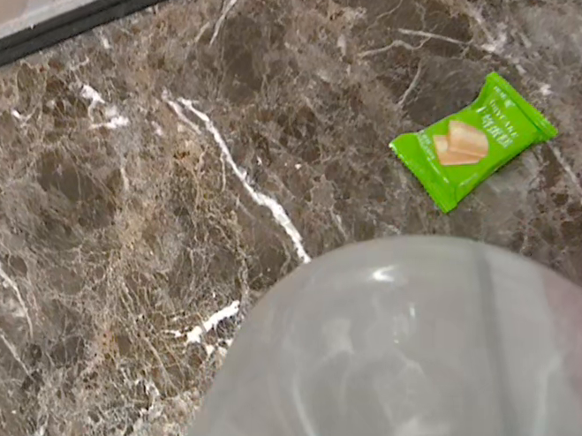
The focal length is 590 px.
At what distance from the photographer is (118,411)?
13.28 inches

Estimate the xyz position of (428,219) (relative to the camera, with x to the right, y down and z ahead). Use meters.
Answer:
(0.079, 0.002, 0.415)

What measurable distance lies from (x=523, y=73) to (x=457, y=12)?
0.197ft

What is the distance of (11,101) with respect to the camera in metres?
0.397

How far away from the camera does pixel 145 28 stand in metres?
0.435

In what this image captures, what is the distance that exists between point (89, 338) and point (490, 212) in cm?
26.2

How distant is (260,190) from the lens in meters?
0.403

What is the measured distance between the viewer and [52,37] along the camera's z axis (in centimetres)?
44.0

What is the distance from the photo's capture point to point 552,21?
484 mm

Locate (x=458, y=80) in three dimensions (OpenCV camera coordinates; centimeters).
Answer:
(10.4, -8.5, 45.7)

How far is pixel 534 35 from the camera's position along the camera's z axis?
478 mm

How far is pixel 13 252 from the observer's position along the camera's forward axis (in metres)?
0.360

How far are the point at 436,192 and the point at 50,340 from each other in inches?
10.19

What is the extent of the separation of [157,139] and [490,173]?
213mm

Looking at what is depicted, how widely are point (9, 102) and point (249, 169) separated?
0.178m

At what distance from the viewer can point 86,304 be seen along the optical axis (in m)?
0.357

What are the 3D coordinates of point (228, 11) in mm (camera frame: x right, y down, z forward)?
(-50, -142, 451)
